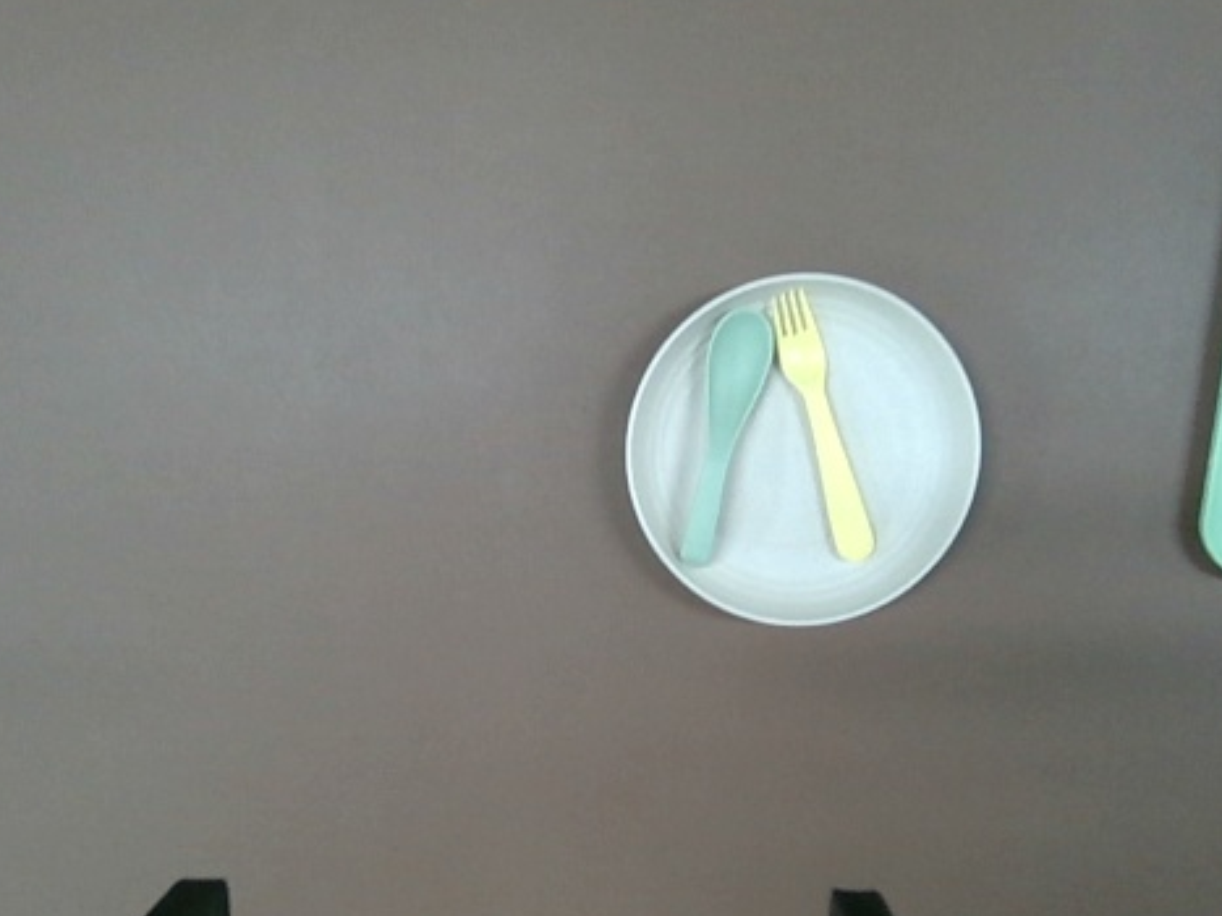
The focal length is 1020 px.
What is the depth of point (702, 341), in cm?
58.9
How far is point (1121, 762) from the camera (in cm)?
61.1
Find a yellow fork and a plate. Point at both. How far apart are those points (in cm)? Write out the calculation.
Yellow fork: at (804, 362), depth ~ 58.0 cm
Plate: at (904, 396), depth ~ 58.6 cm
Gap in the image plane ~ 6.2 cm
Depth gap = 58.6 - 58.0 = 0.6 cm
Distance = sqrt(gap in the image plane**2 + depth gap**2) = sqrt(6.2**2 + 0.6**2) = 6.2 cm
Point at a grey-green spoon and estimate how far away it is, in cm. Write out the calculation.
Position in the image: (739, 349)
Opposite edges: (689, 560), (751, 311)
Apparent size = sqrt((751 - 689)**2 + (560 - 311)**2) = 257 px
Actual size ~ 14.5 cm
Depth = focal length * actual size / apparent size = 1020 * 14.5 / 257 = 57.5 cm
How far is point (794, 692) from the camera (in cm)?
62.0
